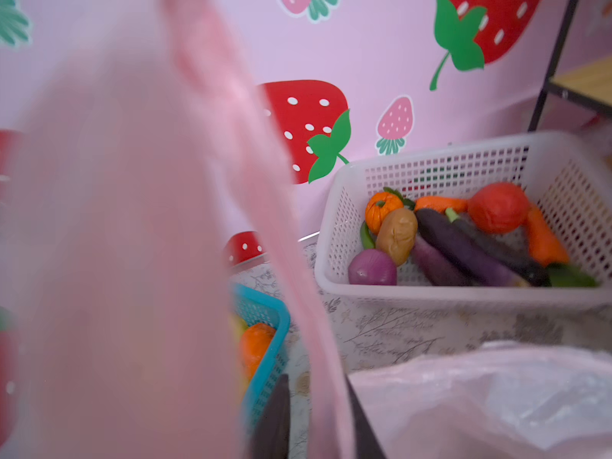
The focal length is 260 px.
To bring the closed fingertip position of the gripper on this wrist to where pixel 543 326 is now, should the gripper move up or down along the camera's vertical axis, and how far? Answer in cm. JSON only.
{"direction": "down", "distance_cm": 5.9}

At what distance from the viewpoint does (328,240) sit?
1.251 feet

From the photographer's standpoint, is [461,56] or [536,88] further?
[536,88]

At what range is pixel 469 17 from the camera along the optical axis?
0.378 m

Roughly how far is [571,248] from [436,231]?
160 mm

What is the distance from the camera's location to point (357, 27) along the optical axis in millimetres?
366

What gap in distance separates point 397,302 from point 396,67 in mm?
334

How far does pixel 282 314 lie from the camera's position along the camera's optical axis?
0.318 meters

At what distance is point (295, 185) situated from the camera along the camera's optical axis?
0.498m

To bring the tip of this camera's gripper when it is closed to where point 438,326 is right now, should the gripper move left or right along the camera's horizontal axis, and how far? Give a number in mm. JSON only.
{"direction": "right", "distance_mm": 183}

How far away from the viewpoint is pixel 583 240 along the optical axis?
0.305m

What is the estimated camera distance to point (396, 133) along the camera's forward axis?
18.43 inches

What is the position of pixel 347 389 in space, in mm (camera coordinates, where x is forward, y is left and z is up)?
(80, -13, -48)

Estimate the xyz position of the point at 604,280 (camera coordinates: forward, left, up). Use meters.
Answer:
(0.272, -0.331, -0.052)

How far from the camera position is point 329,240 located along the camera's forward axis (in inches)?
15.12

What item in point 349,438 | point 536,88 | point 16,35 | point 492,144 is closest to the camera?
point 349,438

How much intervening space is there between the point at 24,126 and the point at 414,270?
0.537 meters

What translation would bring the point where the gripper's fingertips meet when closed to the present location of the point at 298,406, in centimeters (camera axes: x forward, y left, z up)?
(24.9, 1.2, -17.0)

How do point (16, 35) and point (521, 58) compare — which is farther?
point (521, 58)

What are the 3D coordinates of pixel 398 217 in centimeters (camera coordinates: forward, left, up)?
(39.1, -14.2, 1.5)

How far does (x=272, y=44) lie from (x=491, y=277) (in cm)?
41.0

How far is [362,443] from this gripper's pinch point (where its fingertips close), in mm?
34

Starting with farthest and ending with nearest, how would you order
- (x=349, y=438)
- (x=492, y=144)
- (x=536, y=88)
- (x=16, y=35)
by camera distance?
(x=536, y=88), (x=492, y=144), (x=16, y=35), (x=349, y=438)

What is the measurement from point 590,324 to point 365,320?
0.270 m

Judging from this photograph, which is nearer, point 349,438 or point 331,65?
point 349,438

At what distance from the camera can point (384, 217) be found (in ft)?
1.431

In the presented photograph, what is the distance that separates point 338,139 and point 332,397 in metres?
0.428
